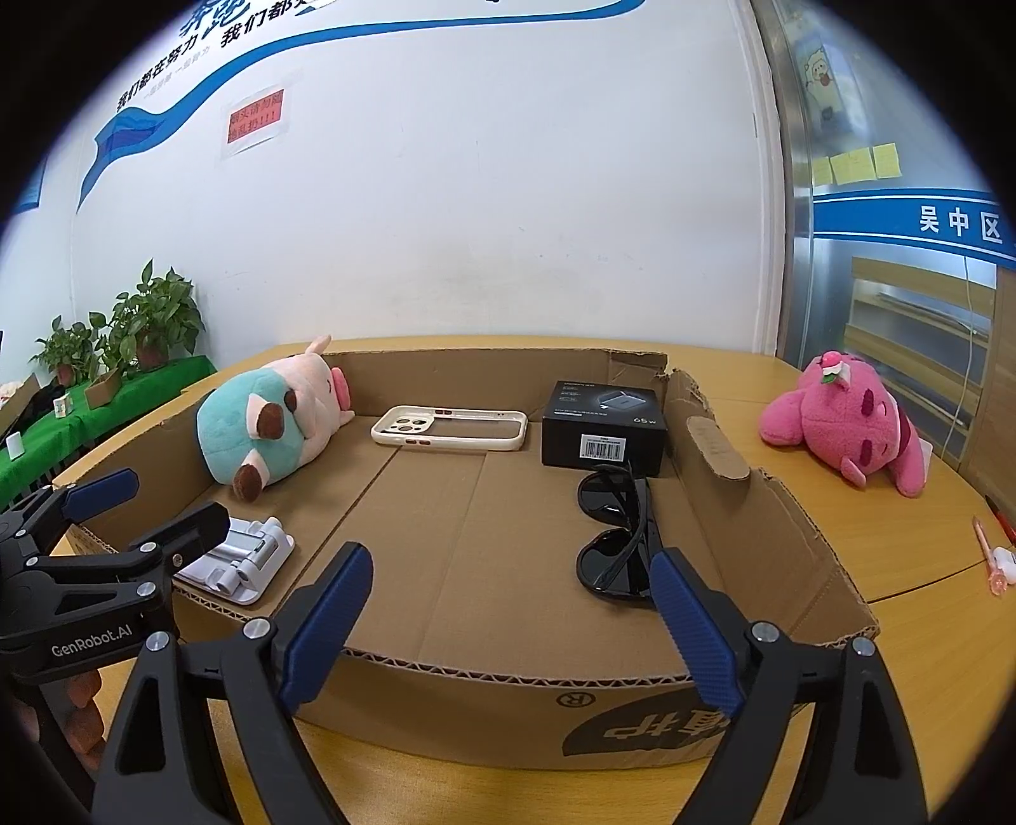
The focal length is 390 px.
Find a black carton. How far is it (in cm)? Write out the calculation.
Pixel: (594, 425)
Endpoints: (542, 421), (665, 434)
Size in the image = √((665 - 542)² + (434 - 421)²) = 124 px
Real size ≈ 9.9 cm
Depth = focal length × real size / size in the image = 390 × 9.9 / 124 = 31.1 cm
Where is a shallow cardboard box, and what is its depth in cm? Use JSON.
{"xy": [481, 654], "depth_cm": 16.7}
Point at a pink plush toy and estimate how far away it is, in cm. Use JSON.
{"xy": [841, 410], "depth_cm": 28.4}
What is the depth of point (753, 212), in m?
0.694
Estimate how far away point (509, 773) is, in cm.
11.5
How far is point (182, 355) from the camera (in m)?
0.930
